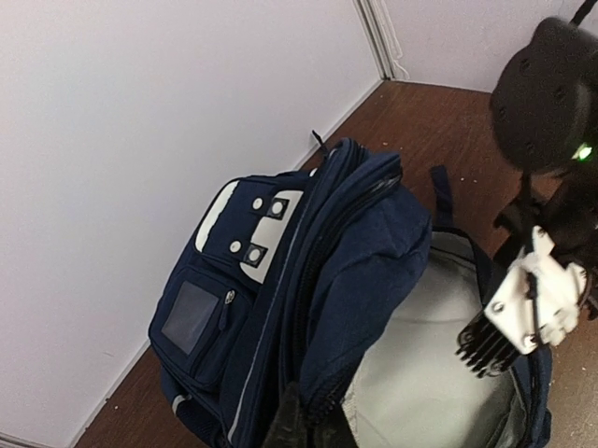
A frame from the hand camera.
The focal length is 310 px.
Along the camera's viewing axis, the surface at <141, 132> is 408 mm out.
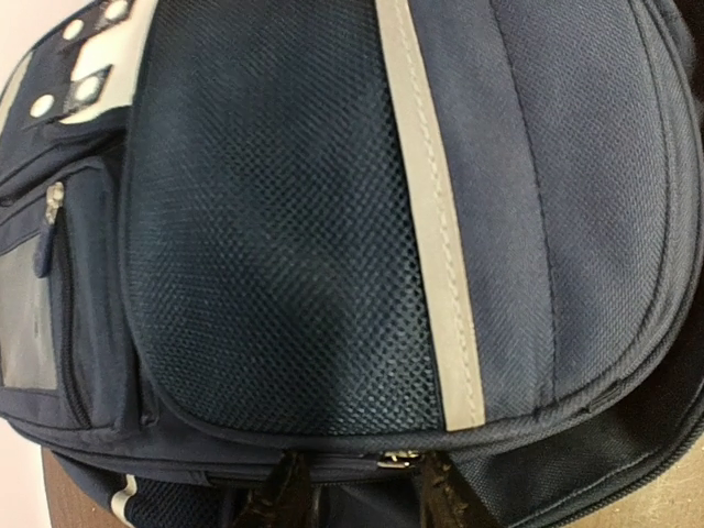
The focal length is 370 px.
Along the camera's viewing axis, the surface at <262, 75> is 92 mm out.
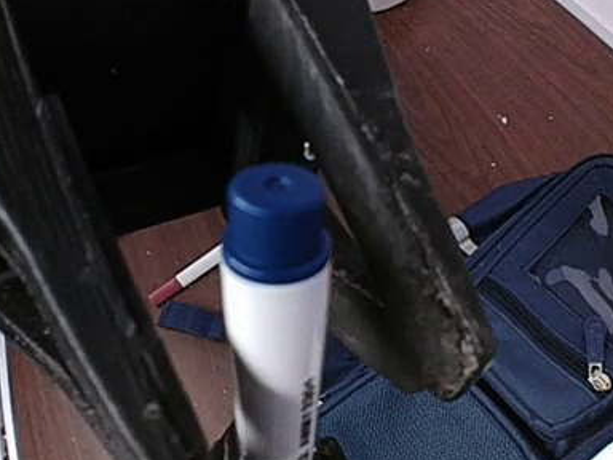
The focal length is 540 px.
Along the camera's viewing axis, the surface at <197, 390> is 415 mm out.
